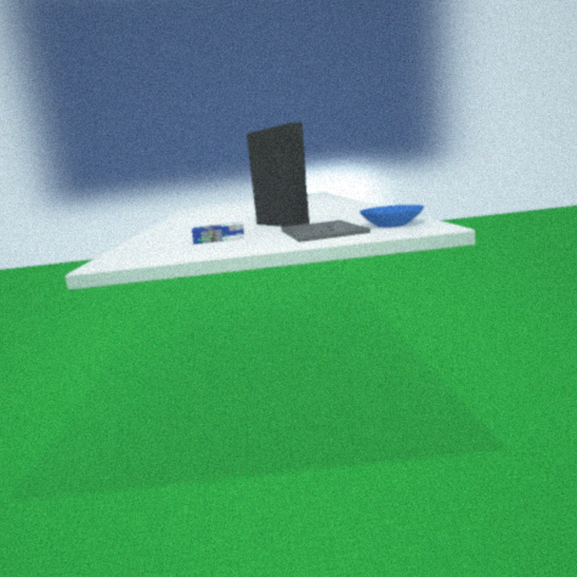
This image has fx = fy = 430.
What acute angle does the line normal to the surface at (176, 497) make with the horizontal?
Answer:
90°
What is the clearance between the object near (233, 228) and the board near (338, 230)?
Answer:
9.3 cm
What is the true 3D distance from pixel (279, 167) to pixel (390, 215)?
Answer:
33.4 cm
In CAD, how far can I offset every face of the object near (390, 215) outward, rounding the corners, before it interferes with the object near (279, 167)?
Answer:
14.8 cm
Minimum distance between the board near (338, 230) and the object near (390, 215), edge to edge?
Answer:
2.1 cm
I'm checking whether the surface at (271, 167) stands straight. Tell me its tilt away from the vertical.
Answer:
0°
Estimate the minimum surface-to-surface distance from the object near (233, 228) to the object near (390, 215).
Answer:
26.8 cm
